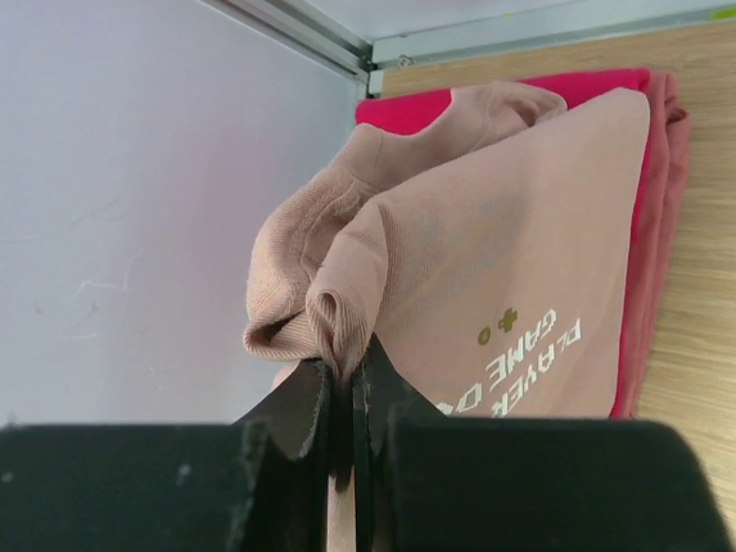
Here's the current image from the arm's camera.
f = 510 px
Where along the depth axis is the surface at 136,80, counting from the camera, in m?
0.346 m.
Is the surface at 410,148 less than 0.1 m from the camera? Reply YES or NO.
NO.
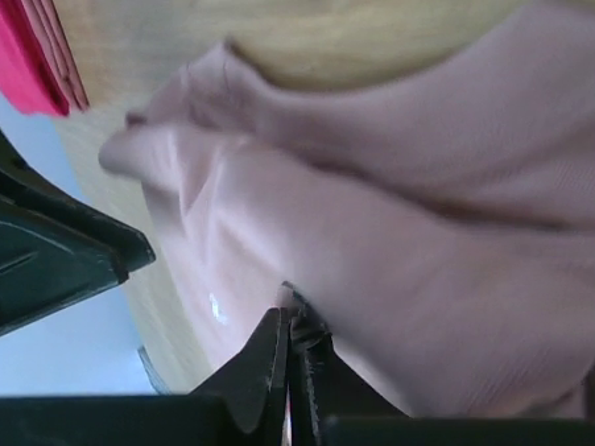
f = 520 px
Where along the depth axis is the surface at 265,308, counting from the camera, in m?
0.168 m.
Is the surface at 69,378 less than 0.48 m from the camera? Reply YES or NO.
NO.
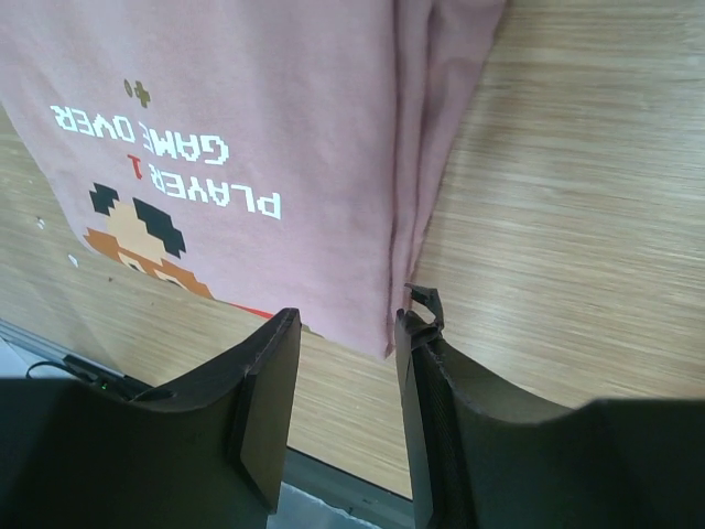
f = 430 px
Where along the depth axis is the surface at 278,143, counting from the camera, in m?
0.167 m.
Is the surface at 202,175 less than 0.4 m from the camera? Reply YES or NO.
YES.
